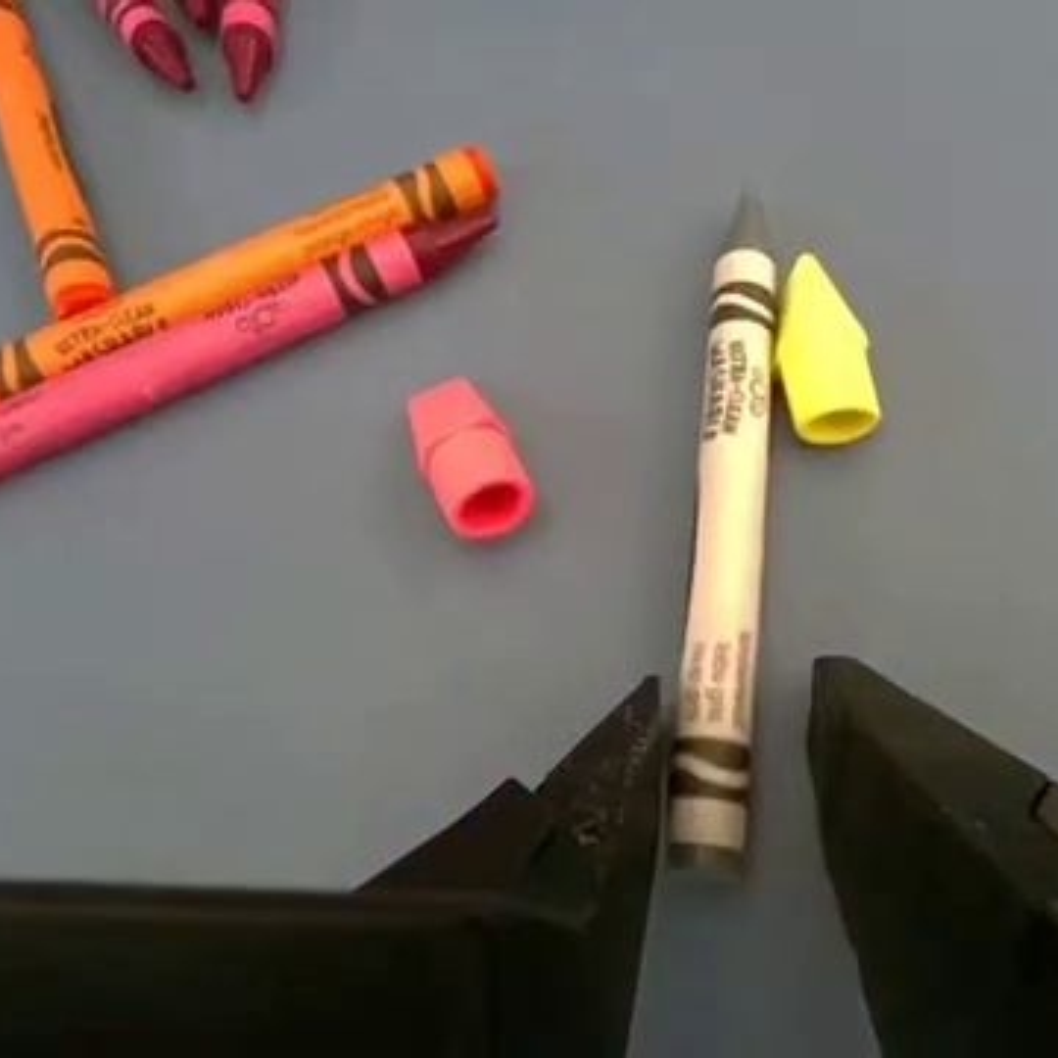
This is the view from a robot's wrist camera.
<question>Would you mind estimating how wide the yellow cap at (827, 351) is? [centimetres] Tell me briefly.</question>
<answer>The breadth of the yellow cap at (827, 351) is about 1.1 centimetres.</answer>
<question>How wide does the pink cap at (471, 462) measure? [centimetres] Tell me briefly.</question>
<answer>Side to side, the width of the pink cap at (471, 462) is about 1.1 centimetres.</answer>
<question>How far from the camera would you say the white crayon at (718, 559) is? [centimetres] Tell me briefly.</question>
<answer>From the viewpoint of this photo, the white crayon at (718, 559) is 10.1 centimetres away.</answer>
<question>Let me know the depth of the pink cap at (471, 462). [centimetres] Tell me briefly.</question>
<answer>The estimated depth of the pink cap at (471, 462) from the camera is 10.5 centimetres.</answer>
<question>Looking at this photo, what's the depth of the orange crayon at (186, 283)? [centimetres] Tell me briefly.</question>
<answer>Measured from the camera, the orange crayon at (186, 283) is 11.7 centimetres away.</answer>
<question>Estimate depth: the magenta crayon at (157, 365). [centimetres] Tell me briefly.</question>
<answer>The magenta crayon at (157, 365) lies at roughly 11.4 centimetres from the camera.</answer>
